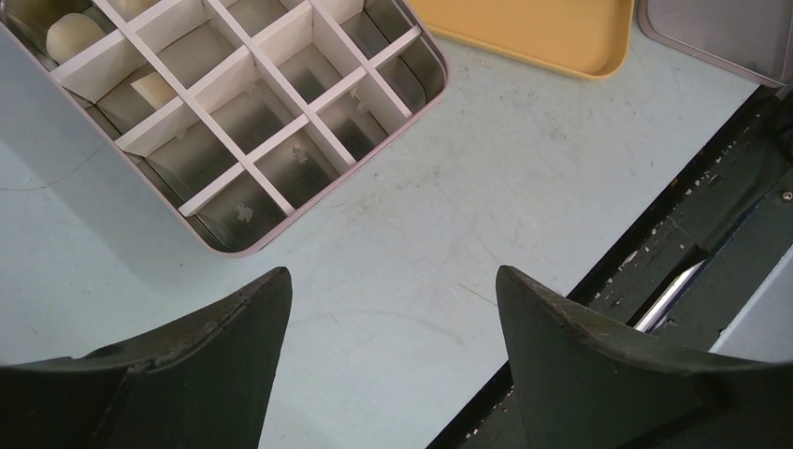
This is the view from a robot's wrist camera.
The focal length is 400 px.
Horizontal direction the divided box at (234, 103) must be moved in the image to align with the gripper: right.
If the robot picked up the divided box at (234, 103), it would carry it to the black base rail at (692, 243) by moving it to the right in the frame.
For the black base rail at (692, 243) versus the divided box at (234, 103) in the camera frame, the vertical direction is down.
